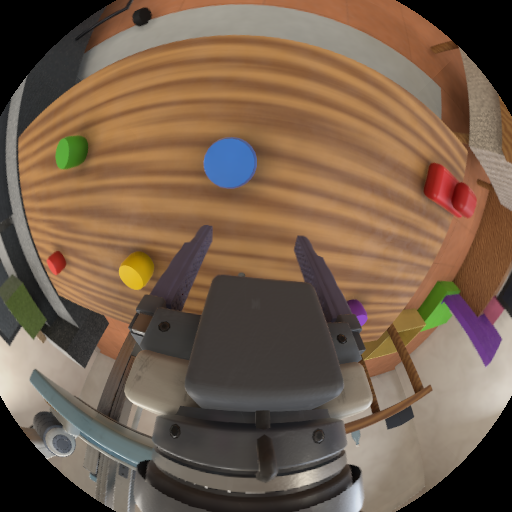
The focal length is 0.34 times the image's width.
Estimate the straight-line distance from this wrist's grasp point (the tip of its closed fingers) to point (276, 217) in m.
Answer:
0.12

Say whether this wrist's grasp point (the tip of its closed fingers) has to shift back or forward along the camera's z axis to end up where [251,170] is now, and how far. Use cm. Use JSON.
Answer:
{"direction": "forward", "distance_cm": 2.4}

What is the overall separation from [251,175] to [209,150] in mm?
60

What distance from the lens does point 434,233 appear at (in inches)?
10.99

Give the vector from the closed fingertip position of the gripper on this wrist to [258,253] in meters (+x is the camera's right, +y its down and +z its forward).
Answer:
(0.006, 0.013, 0.146)

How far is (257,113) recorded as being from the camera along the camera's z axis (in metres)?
0.19

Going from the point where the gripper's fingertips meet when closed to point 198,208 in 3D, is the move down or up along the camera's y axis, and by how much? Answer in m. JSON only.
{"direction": "up", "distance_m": 0.060}

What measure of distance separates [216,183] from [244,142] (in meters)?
0.06

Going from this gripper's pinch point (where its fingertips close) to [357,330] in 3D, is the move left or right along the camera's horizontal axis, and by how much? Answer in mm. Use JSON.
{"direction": "right", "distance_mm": 53}

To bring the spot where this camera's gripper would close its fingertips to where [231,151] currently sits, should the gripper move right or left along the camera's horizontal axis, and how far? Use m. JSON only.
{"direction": "left", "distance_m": 0.027}

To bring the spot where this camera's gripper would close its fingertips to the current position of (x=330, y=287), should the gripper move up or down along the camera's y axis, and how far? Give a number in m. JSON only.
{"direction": "down", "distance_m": 0.037}

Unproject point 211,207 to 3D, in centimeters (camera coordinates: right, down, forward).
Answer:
(-7.1, -7.8, 26.9)

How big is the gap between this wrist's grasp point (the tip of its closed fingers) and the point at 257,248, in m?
0.14

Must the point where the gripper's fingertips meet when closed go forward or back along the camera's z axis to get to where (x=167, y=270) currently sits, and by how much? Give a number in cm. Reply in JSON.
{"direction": "back", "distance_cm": 7.1}

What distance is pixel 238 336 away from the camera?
33 millimetres

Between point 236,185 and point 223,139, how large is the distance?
0.06 metres

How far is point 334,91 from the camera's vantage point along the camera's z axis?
6.40 inches

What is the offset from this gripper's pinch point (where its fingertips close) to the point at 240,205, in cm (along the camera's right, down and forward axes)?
(-2.3, -6.2, 10.0)

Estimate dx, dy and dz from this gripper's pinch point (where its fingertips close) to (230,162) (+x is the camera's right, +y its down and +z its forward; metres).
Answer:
(-0.029, -0.093, 0.019)

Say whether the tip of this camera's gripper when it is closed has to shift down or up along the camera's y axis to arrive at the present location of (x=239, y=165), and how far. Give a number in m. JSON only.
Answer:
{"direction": "up", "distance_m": 0.090}
